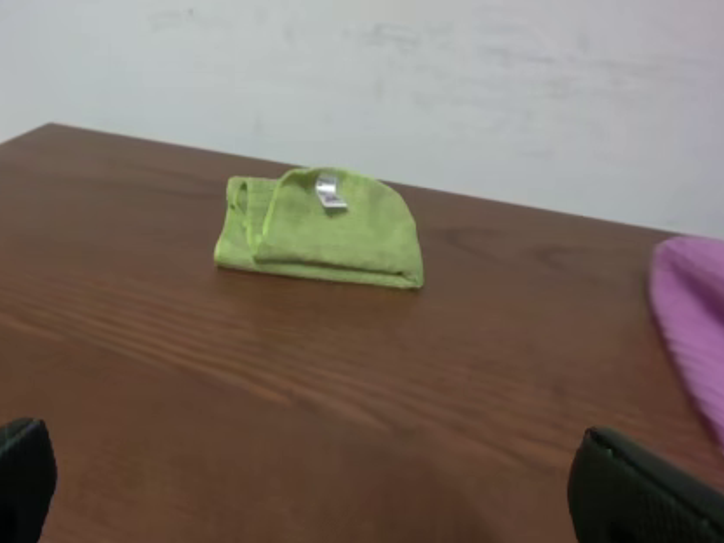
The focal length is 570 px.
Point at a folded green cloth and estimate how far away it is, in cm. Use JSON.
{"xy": [322, 228], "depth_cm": 47.0}
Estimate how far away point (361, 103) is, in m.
0.64
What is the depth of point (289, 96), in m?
0.66
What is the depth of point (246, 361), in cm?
37.0
